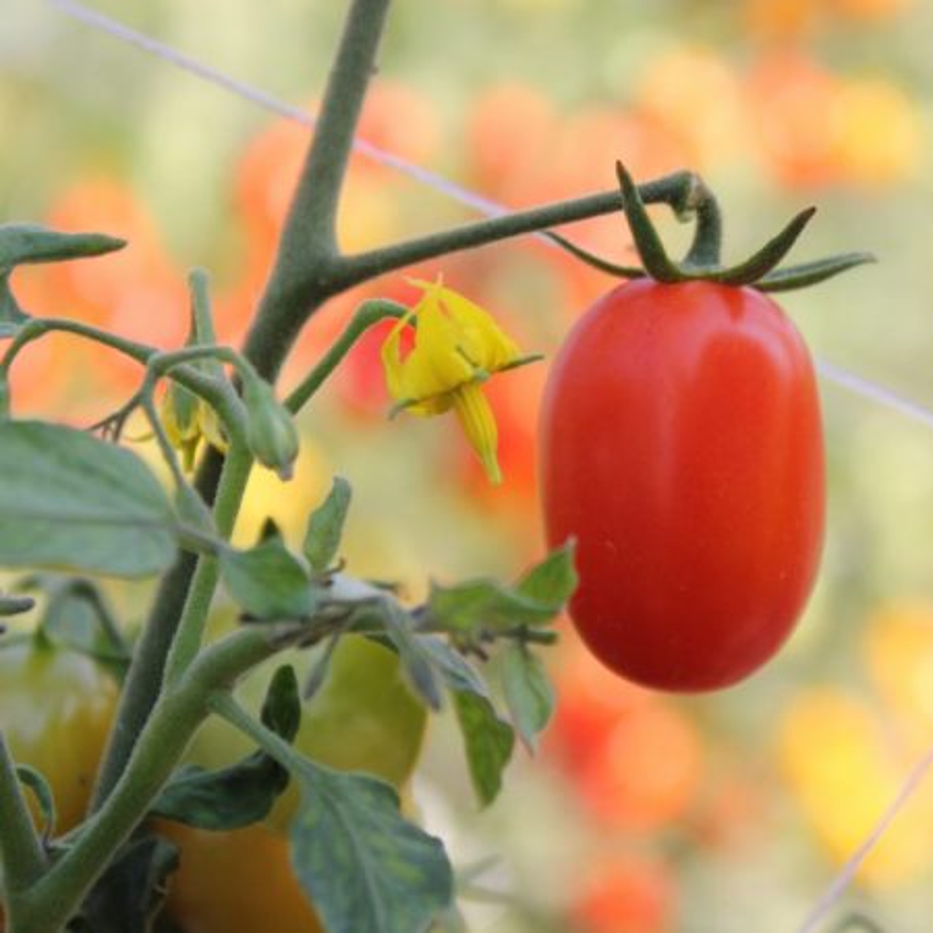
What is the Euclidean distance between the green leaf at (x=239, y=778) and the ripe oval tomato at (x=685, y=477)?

0.059 meters

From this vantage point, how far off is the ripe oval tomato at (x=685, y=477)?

0.354 meters

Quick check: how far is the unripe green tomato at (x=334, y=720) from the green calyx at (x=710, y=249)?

0.067 meters

